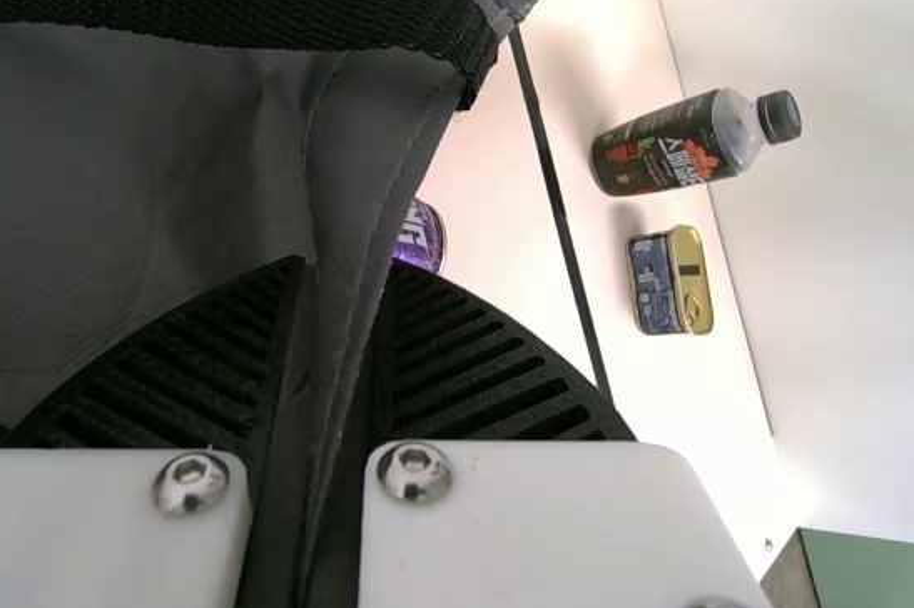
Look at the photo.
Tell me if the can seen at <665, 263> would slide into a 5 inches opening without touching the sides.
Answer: Yes
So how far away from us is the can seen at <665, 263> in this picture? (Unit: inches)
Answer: About 22.6 inches
